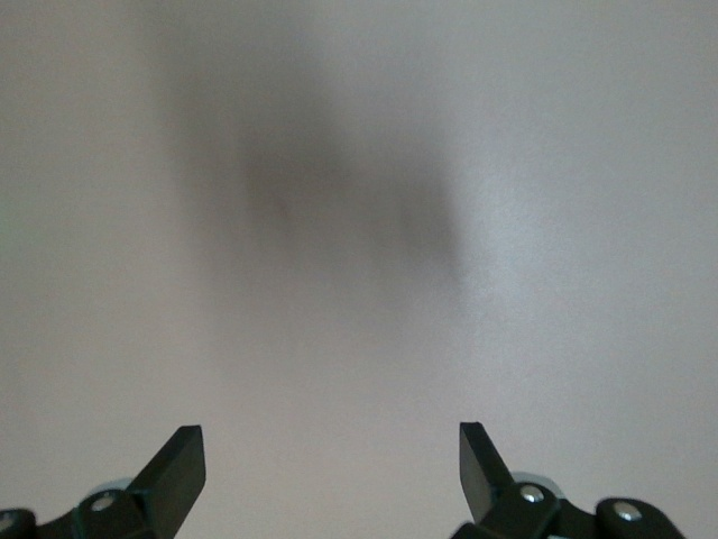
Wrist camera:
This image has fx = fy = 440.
Prompt: Depth to point 591,289, please.
(A) 34.5 centimeters
(B) 21.8 centimeters
(C) 54.6 centimeters
(D) 86.3 centimeters
Response: A

Prompt: How far away does point 132,80 sit from the point where this was shot?
(A) 76.8 centimeters
(B) 39.1 centimeters
Response: B

Prompt: Which is the far one, point 700,182 or point 43,87?
(A) point 700,182
(B) point 43,87
Response: B

Prompt: does the camera sit more than 48 centimeters from point 452,348
(A) No
(B) Yes
Response: A

Prompt: Give the depth of point 168,160 relative to the camera.
(A) 93.7 centimeters
(B) 144.4 centimeters
(C) 39.5 centimeters
(D) 60.8 centimeters
Response: C

Prompt: How far away from the viewer does point 208,257 sit?
(A) 61.3 centimeters
(B) 26.3 centimeters
(C) 93.5 centimeters
(D) 40.1 centimeters
Response: D

Prompt: Distance between point 452,348 and point 591,289 please
(A) 3.8 centimeters
(B) 8.3 centimeters
(C) 12.1 centimeters
(D) 5.6 centimeters
Response: C

